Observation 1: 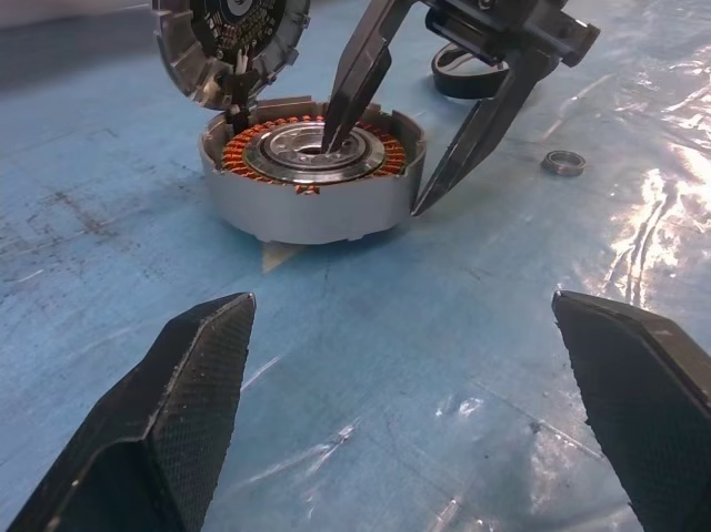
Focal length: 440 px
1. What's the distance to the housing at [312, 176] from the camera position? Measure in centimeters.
16.5 centimeters
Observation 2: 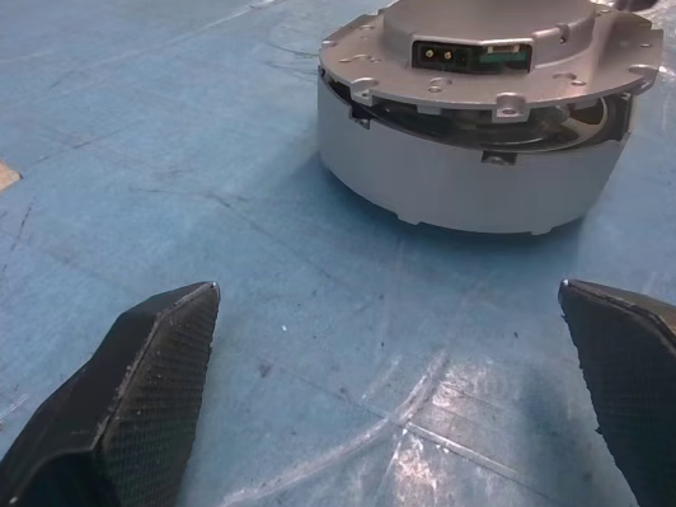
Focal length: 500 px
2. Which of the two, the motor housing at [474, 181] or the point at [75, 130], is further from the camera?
the point at [75, 130]
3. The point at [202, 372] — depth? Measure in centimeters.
9.7 centimeters
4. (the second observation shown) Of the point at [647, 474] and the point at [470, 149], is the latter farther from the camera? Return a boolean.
true
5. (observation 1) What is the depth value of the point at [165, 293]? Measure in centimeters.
15.8 centimeters
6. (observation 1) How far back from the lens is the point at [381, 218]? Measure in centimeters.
16.6 centimeters
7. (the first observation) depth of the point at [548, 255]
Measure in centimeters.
17.0 centimeters
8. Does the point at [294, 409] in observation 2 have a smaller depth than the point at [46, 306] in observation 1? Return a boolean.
true
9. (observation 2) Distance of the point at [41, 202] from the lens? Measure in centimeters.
14.4 centimeters
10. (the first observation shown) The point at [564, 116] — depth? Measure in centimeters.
26.3 centimeters
